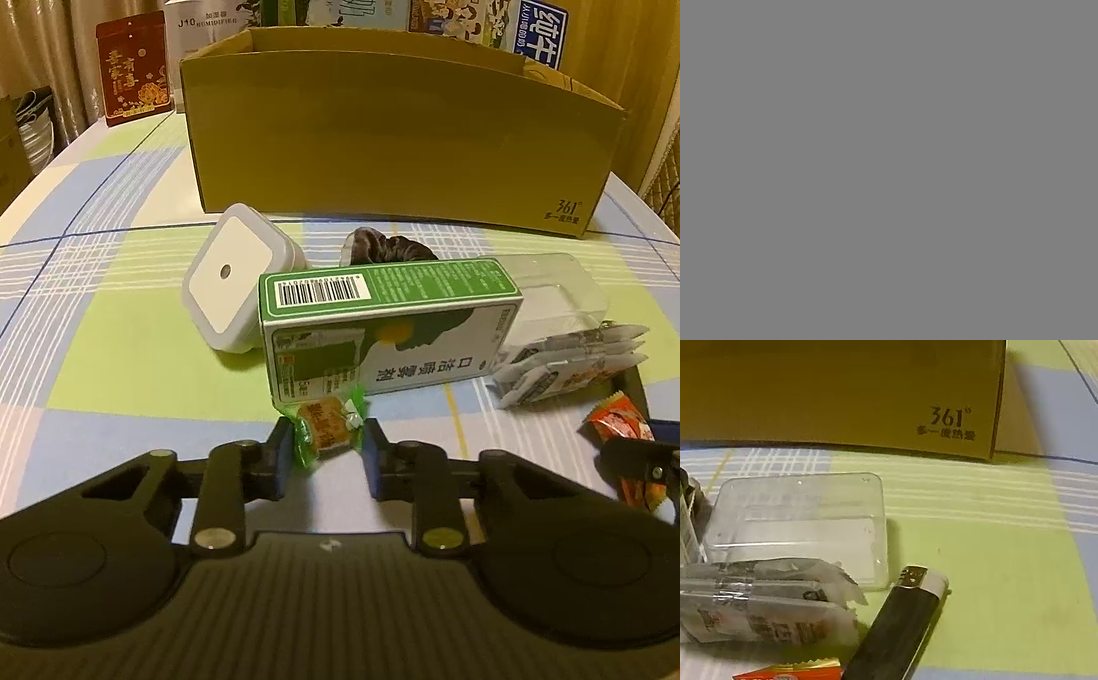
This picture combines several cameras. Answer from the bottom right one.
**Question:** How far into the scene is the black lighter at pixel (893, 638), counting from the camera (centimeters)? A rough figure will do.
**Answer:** 19

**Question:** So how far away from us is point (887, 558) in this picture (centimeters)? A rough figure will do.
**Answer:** 24

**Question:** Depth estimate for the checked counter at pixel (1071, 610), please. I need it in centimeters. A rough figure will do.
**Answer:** 21

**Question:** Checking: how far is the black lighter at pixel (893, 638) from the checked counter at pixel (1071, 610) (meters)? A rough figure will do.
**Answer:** 0.09

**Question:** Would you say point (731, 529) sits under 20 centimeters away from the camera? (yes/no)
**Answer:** No.

